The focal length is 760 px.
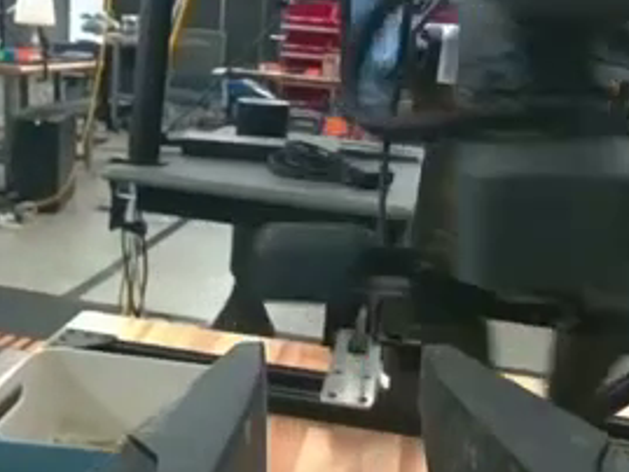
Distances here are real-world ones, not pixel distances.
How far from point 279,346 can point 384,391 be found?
0.16 meters

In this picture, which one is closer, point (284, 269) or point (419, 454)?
point (284, 269)

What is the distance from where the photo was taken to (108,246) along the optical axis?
3.86m

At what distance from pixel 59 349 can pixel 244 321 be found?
223.7 cm

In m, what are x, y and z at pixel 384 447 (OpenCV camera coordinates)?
(0.064, 0.195, 0.701)

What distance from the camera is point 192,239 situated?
13.257 feet

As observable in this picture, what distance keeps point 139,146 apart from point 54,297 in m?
2.22

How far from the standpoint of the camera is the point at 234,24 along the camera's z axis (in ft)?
18.01

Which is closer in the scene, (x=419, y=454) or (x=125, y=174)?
(x=419, y=454)

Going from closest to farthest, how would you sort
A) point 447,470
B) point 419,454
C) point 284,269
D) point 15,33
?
1. point 447,470
2. point 284,269
3. point 419,454
4. point 15,33

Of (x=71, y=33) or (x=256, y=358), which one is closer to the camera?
(x=256, y=358)

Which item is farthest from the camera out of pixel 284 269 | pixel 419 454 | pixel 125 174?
pixel 125 174

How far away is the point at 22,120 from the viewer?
4.16 m

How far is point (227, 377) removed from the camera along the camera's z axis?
92 millimetres

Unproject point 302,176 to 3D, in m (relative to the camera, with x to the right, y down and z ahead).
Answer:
(-0.019, -0.090, 1.145)

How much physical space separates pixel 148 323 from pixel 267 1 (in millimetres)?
4767

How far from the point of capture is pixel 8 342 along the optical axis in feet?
8.90

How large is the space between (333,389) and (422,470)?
0.12m

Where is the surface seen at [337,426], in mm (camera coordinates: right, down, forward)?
(22, 184, 730)

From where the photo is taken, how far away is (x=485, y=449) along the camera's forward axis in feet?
0.27

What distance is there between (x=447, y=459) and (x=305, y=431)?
2.104 ft

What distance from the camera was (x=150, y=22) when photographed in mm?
1096

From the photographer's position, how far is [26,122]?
416.4 centimetres
